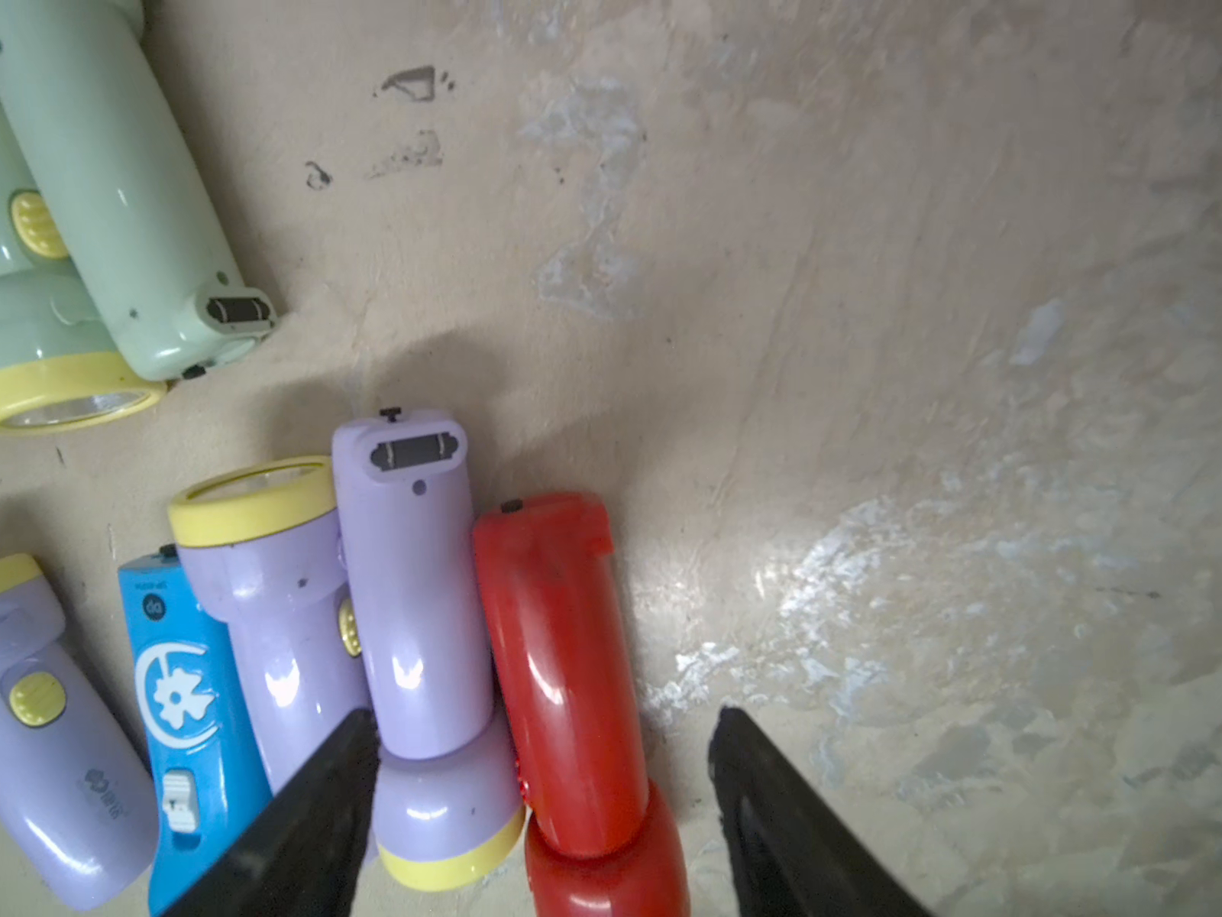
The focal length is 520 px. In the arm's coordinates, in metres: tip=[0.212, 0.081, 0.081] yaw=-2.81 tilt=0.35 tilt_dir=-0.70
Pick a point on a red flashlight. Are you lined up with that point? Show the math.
Red flashlight: at (559, 659)
Where the gripper would land: (576, 651)
Gap right in the image: about -0.004 m
Gap up in the image: about -0.002 m
Image right, in the arm's axes = (cos(yaw), sin(yaw)) = (cos(-2.81), sin(-2.81)) = (-0.946, -0.326)
Image up, in the arm's axes = (-sin(yaw), cos(yaw)) = (0.326, -0.946)
Move = gap right * image right + gap up * image up = -0.004 * (-0.946, -0.326) + (-0.002) * (0.326, -0.946) = (0.003, 0.003) m
New position = tip + move = (0.212, 0.081) + (0.003, 0.003) = (0.215, 0.084) m
Length of the move = sqrt(0.003^2 + 0.003^2) = 0.004 m
Lined up (within 0.02 m)? 0.004 < 0.02, so yes
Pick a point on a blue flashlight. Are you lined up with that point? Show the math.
Blue flashlight: at (179, 698)
Where the gripper would land: (576, 651)
Gap right in the image: about -0.125 m
Gap up in the image: about -0.032 m
Image right, in the arm's axes = (cos(yaw), sin(yaw)) = (cos(-2.81), sin(-2.81)) = (-0.946, -0.326)
Image up, in the arm's axes = (-sin(yaw), cos(yaw)) = (0.326, -0.946)
Move = gap right * image right + gap up * image up = -0.125 * (-0.946, -0.326) + (-0.032) * (0.326, -0.946) = (0.108, 0.071) m
New position = tip + move = (0.212, 0.081) + (0.108, 0.071) = (0.320, 0.152) m
Length of the move = sqrt(0.108^2 + 0.071^2) = 0.129 m
Lined up (within 0.02 m)? 0.129 >= 0.02, so no
